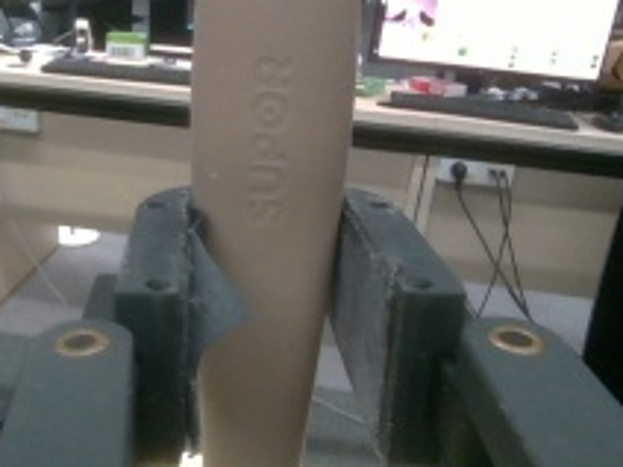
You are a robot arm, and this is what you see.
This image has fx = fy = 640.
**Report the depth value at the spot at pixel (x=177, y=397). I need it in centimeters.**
Approximately 7.9 cm.

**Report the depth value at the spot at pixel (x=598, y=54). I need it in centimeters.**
Approximately 175.3 cm.

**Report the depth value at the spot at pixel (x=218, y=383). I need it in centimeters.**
Approximately 11.5 cm.

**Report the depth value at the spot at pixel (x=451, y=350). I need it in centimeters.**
Approximately 8.2 cm.

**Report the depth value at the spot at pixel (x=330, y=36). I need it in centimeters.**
Approximately 9.1 cm.

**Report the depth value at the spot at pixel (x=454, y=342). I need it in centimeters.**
Approximately 8.1 cm.

